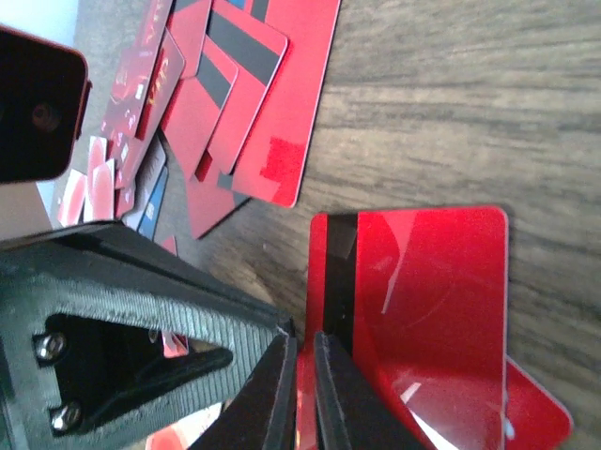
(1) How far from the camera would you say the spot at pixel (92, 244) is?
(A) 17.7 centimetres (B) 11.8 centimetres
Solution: B
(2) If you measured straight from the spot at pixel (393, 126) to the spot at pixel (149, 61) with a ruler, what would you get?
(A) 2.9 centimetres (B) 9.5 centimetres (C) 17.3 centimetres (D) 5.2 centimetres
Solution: C
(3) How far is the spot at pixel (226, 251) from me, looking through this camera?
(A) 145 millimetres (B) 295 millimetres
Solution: A
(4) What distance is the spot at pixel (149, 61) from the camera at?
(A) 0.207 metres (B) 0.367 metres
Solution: A
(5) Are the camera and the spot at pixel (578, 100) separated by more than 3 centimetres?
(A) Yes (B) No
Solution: A
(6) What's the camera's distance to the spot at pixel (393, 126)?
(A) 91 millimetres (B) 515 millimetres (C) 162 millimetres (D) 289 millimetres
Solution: A
